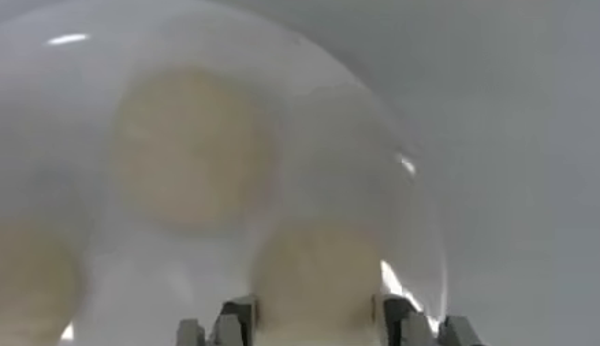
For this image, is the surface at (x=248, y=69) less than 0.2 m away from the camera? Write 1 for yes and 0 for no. 0
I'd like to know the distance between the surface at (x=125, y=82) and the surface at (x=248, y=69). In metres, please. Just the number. 0.066
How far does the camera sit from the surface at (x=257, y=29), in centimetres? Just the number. 25.7
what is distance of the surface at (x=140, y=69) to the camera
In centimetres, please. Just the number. 24.0
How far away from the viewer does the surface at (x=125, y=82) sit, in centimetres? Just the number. 23.9
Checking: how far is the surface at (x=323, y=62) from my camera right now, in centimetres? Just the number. 26.6
